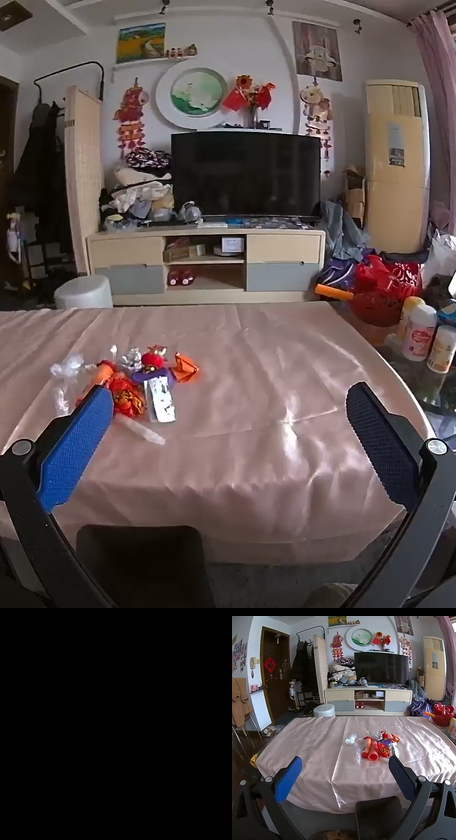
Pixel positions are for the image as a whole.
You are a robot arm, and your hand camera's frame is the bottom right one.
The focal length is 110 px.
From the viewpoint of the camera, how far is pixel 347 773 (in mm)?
322

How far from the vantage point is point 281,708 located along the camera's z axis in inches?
84.39

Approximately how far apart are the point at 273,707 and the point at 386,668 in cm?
240.8

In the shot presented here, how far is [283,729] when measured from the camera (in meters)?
0.64

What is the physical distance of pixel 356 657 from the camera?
64.34 inches

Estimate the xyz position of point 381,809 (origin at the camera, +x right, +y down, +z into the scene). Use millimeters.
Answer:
(145, 321, 307)

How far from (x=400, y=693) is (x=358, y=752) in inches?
58.76

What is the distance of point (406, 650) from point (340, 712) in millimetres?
1918

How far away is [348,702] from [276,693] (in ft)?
5.36

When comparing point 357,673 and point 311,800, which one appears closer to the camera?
point 311,800

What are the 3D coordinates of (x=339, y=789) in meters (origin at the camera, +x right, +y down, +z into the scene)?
(-0.016, 0.201, 0.305)

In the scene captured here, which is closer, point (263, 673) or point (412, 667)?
point (263, 673)

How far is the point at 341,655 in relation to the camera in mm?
1776

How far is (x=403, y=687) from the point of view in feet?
4.85

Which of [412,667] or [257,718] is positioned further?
[412,667]

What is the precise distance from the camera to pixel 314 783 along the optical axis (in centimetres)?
31.0

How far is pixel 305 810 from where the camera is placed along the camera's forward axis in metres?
0.46
